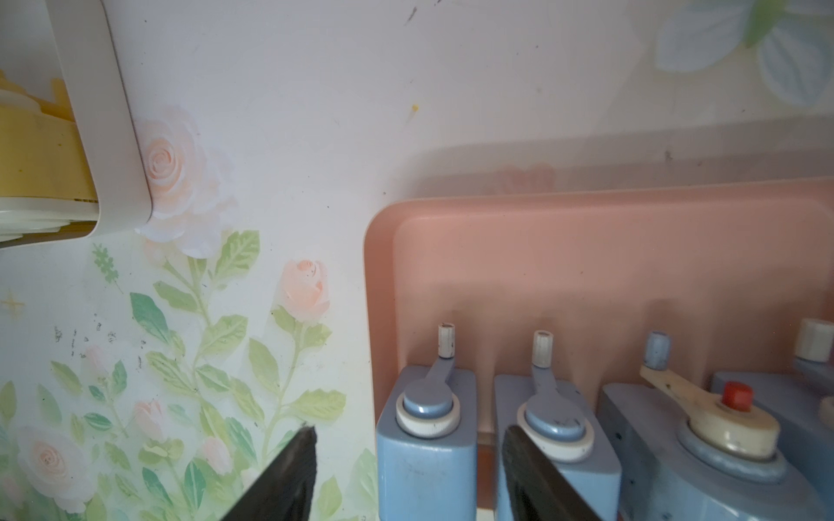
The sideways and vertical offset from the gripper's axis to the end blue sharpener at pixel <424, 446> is 0.007 m to the right and 0.050 m down.
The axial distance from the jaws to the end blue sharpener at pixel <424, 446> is 0.032 m.
